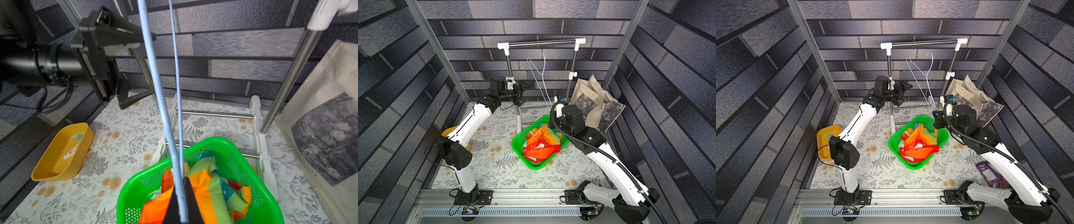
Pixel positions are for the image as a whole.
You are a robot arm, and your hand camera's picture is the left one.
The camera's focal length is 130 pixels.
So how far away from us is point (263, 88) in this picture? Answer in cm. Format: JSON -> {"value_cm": 54.2}
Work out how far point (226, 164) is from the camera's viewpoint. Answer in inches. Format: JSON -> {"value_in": 17.2}
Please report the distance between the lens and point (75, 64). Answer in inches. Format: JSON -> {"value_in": 7.0}
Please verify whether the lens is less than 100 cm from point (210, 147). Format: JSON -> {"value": true}
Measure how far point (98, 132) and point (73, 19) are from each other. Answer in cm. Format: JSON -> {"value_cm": 51.2}
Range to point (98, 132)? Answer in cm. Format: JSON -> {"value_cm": 65.7}
